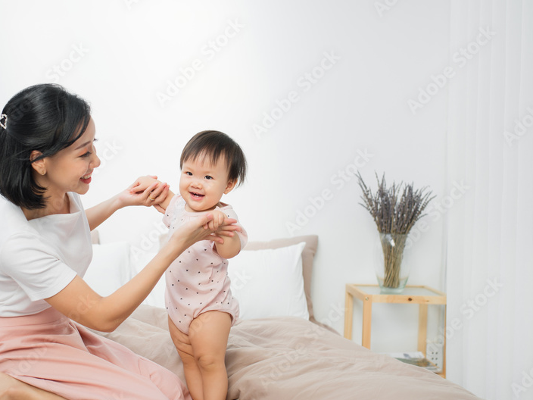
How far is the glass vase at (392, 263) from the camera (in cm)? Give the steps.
Edges: (392, 233), (392, 293)
Actual size ≈ 33.7 cm
Size in the image = 293 - 233 = 60 px
Focal length ≈ 470 px
Depth = focal length · actual size / size in the image = 470 · 33.7 / 60 = 264.0 cm
